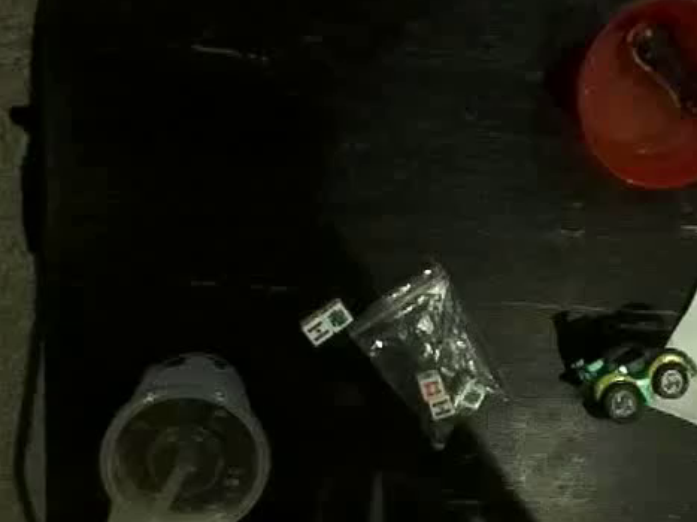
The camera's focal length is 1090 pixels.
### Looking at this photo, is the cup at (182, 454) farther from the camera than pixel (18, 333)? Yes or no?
no

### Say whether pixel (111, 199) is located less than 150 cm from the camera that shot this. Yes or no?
yes

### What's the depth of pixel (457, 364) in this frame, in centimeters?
~78.4 cm

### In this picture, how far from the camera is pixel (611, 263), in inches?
~30.6 in

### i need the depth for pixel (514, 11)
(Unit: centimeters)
~73.2 cm

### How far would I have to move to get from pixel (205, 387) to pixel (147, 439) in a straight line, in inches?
~2.0 in

